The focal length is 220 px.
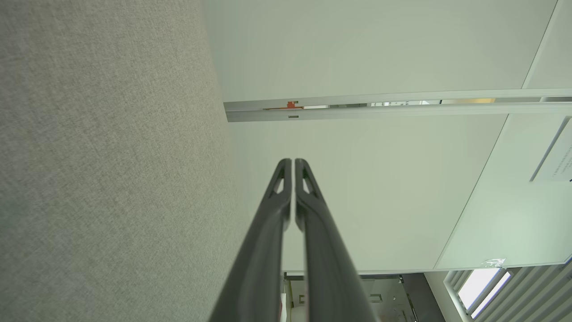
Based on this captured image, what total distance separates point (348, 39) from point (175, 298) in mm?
689

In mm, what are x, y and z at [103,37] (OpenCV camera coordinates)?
(-139, -87, 157)

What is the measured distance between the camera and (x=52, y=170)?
122mm

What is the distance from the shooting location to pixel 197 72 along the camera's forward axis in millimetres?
305

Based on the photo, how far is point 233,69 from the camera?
680mm

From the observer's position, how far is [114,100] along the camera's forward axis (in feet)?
0.543

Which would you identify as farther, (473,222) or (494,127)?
(473,222)

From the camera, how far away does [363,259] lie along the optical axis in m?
1.164

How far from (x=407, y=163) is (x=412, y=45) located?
42.1 cm

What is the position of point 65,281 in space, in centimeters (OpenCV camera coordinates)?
(-14.1, 8.2, 12.7)

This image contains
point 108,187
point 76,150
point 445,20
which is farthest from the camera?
point 445,20

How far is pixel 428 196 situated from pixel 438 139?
0.279 metres

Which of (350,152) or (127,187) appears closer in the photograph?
(127,187)

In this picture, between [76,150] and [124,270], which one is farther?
[124,270]

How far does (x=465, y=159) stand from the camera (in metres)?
0.813

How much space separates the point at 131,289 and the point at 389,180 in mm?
890

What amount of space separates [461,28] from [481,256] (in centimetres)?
120.6

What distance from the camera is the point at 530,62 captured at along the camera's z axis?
2.025ft

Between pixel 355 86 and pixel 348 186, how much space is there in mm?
412

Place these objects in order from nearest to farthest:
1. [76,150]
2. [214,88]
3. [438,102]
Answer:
[76,150] → [214,88] → [438,102]

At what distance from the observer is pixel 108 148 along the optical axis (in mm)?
159

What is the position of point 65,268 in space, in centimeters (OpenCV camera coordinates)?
(-14.0, 7.3, 12.7)

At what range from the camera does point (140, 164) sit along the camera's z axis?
0.189m
